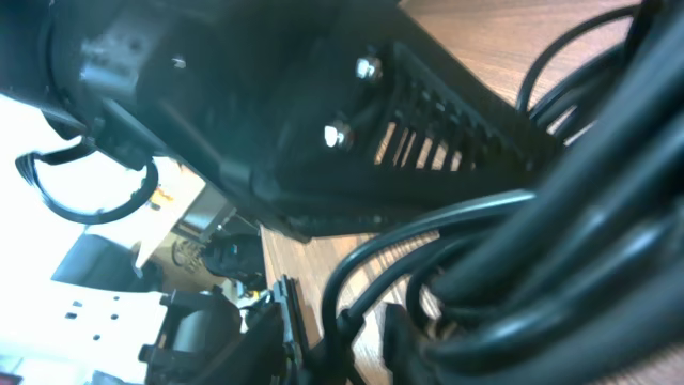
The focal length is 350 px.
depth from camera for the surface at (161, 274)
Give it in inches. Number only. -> 89
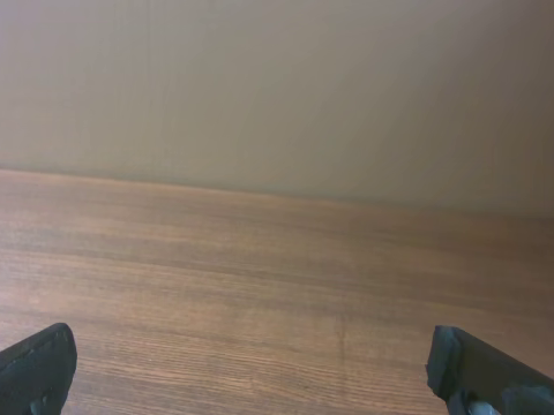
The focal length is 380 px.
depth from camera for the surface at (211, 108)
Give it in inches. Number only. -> 23
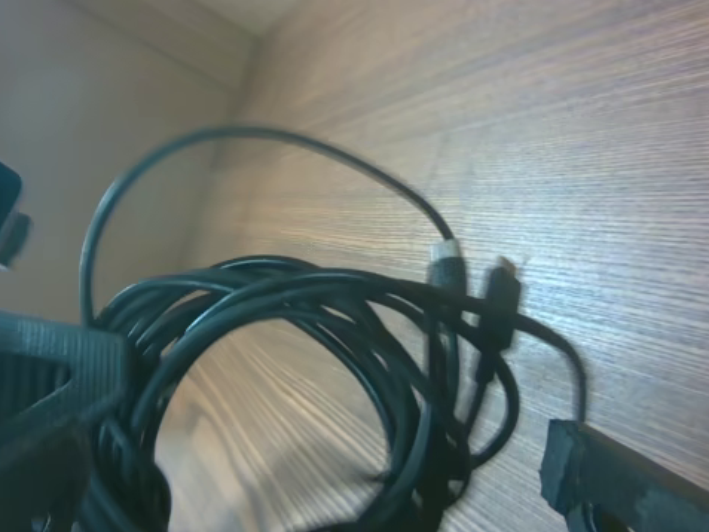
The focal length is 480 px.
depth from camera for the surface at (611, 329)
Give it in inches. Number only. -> 9
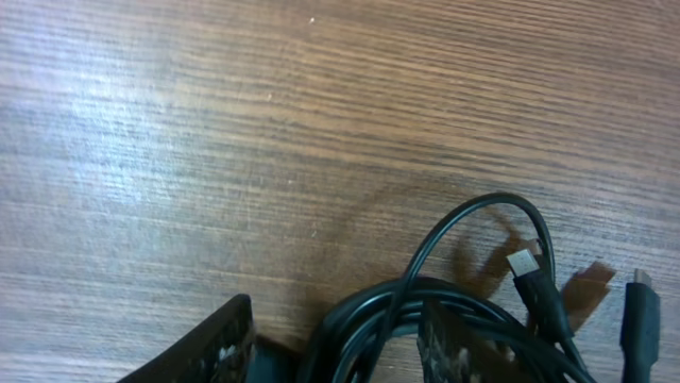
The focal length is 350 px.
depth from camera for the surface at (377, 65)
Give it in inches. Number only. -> 5
